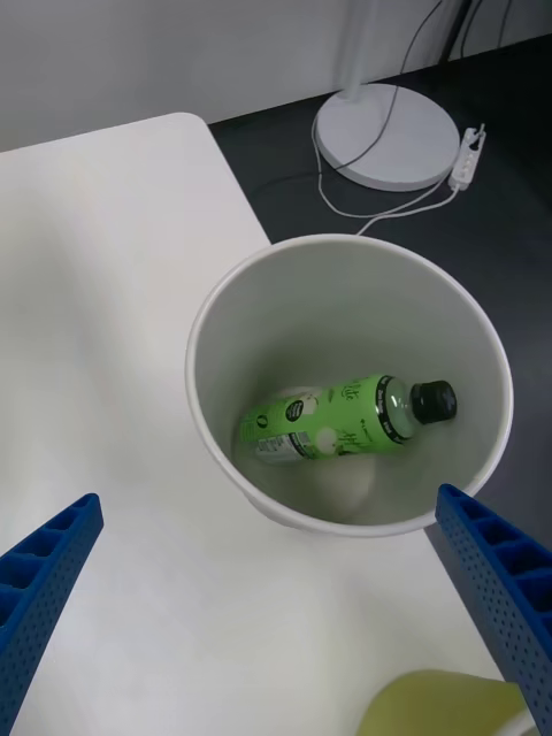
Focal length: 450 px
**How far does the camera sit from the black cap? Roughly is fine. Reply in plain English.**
The black cap has a depth from the camera of 326 mm.

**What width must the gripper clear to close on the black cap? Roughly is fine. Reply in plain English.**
In reality, the black cap is 31 mm wide.

